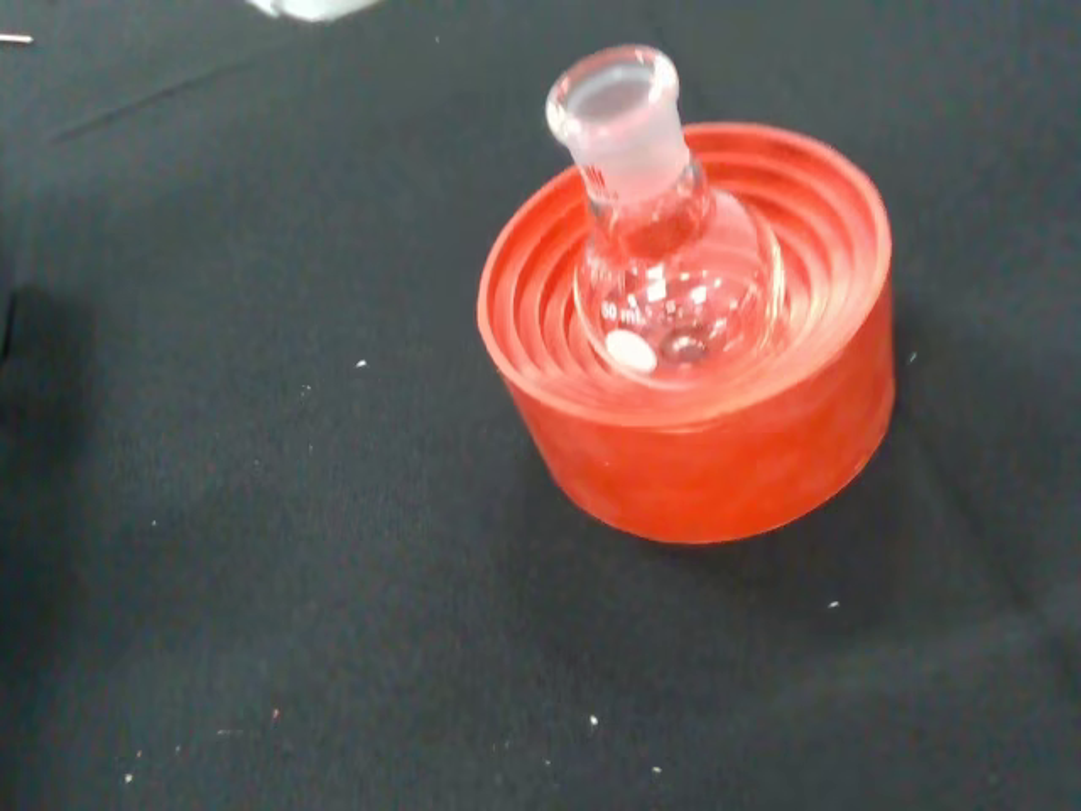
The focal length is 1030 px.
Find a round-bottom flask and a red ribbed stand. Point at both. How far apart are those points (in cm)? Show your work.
Round-bottom flask: pixel (681, 271), depth ≈ 22.6 cm
Red ribbed stand: pixel (727, 460), depth ≈ 21.9 cm
Difference in the image plane ≈ 4.2 cm
Depth difference = 22.6 − 21.9 = 0.7 cm
Total distance = √(difference in the image plane² + depth difference²) = √(4.2² + 0.7²) = 4.3 cm
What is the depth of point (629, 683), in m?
0.230
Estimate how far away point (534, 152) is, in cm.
35.7
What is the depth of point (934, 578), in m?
0.226
